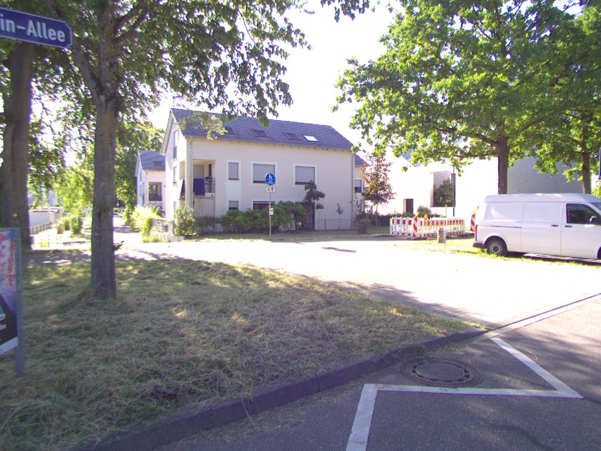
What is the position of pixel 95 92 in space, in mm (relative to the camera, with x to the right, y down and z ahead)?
(-2657, -1654, 5450)

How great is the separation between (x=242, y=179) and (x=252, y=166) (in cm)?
132

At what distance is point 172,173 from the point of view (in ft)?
118

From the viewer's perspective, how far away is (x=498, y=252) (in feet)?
45.2

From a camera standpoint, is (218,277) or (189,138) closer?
(218,277)

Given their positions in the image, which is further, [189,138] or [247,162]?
[247,162]

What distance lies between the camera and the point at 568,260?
39.1ft

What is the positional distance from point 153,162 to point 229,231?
3102 cm

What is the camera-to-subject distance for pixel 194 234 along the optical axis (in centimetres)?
2886

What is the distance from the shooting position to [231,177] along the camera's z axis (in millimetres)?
32253

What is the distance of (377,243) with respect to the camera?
716 inches

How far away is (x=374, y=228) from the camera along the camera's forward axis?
34366 mm

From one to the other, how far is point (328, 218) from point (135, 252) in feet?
77.6

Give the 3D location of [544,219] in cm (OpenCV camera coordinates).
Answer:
(756, -18, 1283)

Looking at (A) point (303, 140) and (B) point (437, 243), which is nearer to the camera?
(B) point (437, 243)

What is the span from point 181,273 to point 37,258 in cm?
615

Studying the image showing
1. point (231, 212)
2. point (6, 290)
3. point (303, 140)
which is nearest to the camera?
point (6, 290)

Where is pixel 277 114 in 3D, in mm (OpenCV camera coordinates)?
(-394, -1853, 7253)

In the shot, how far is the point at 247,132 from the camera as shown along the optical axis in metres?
33.4

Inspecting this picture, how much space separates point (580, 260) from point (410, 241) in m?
7.21

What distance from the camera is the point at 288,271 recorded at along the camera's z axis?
10.1 meters

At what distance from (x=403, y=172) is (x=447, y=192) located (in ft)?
26.5

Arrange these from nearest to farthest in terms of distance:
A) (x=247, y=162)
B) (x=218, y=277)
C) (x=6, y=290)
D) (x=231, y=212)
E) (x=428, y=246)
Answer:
(x=6, y=290)
(x=218, y=277)
(x=428, y=246)
(x=231, y=212)
(x=247, y=162)
